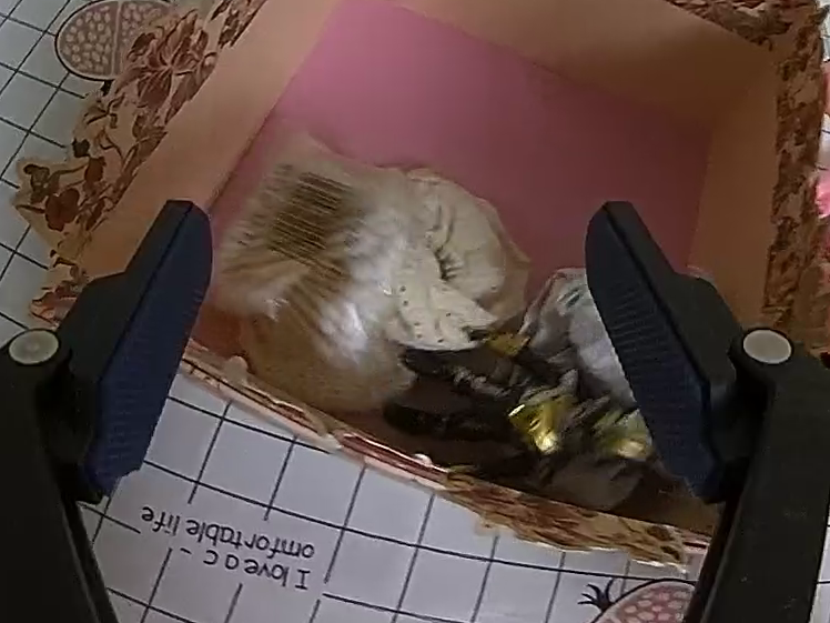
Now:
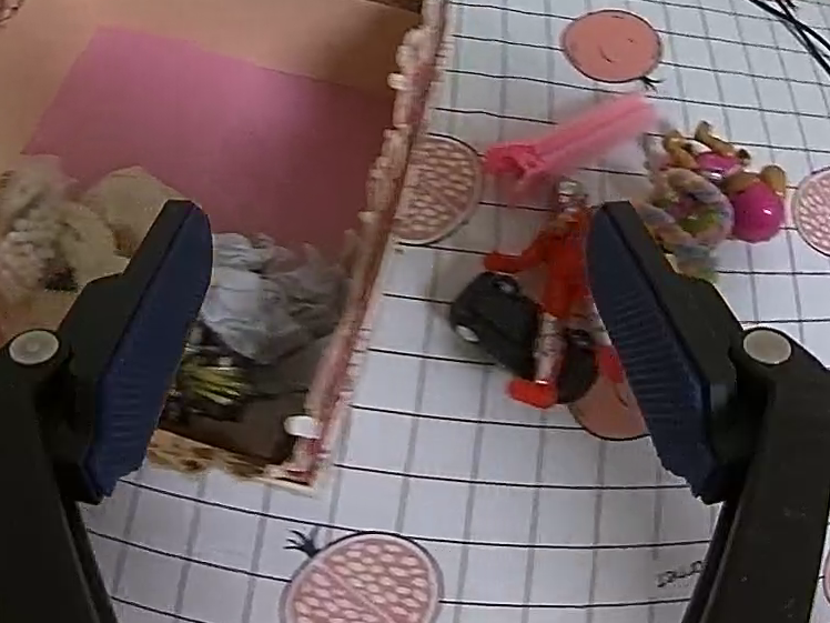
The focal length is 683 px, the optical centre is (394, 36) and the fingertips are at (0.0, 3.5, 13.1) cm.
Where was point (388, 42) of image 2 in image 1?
[703, 66]
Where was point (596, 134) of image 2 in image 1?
out of view
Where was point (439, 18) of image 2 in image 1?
[817, 59]
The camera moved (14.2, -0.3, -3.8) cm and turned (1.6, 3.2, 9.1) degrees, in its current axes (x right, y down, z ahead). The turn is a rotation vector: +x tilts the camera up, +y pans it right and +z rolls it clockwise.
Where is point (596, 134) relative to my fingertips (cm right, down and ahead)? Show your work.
In image 1: out of view, so can't triangulate
Depth: about 35.6 cm
Right of the camera: about 11.0 cm
Down from the camera: about 5.3 cm
From the fingertips = (right, down, depth) - fingertips = (11.0, 5.3, 35.6) - (0.0, 3.5, 13.1) = (11.0, 1.8, 22.5) cm
If I closed now, would that point be between the fingertips? no
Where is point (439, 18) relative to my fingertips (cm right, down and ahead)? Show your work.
In image 1: (817, 59)
Lens distortion: too large to triangulate
Depth: about 29.4 cm
Right of the camera = (x - centre x) * depth / focal length = (439 - 394) * 29.4 / 683 = 1.9 cm
Down from the camera = (y - centre y) * depth / focal length = (18 - 36) * 29.4 / 683 = -0.8 cm
From the fingertips = (right, down, depth) - fingertips = (1.9, -0.8, 29.4) - (0.0, 3.5, 13.1) = (1.9, -4.3, 16.3) cm
If I closed now, would that point be between the fingertips? no
